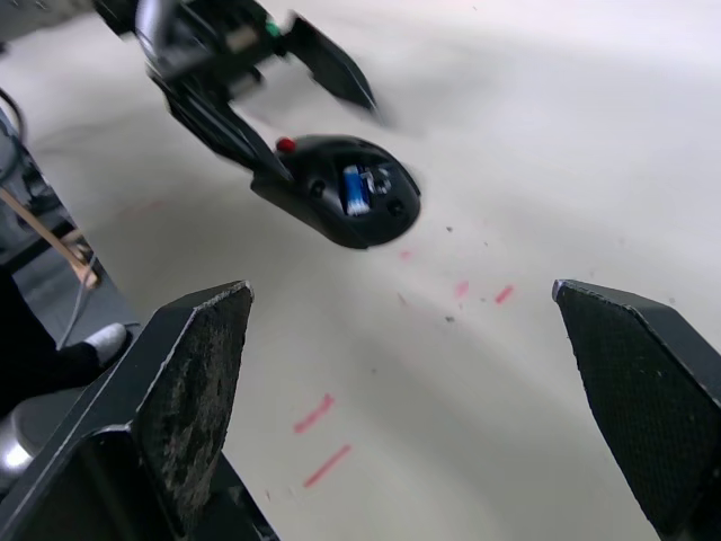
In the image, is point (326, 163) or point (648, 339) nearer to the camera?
point (648, 339)

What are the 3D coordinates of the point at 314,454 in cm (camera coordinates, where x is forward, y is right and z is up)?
(17.3, -1.8, -7.5)

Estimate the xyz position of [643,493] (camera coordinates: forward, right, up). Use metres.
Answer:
(0.071, 0.046, -0.038)

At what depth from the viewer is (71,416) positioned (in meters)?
0.057

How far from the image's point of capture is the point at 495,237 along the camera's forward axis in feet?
0.736

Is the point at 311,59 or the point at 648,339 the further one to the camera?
the point at 311,59

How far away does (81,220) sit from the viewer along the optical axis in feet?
1.000

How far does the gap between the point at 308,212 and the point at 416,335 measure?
3.79 inches

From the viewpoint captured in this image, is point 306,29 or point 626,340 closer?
point 626,340

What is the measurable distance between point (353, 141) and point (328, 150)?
0.017 metres

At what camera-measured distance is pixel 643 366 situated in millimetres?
70

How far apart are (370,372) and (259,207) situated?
135 mm

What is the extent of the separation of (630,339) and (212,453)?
0.074m

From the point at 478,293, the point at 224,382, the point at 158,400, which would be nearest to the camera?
the point at 158,400

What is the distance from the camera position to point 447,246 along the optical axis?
8.95 inches

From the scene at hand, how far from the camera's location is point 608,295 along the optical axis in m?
0.084

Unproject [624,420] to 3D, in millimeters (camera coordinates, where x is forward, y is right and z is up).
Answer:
(76, 46, -27)

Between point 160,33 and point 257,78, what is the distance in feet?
0.187

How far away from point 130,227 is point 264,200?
93 mm

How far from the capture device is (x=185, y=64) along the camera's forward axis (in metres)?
0.217

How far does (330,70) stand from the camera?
0.876 ft

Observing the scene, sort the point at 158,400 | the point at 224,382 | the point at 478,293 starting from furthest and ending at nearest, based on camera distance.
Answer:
the point at 478,293, the point at 224,382, the point at 158,400

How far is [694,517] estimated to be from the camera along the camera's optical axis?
0.061m
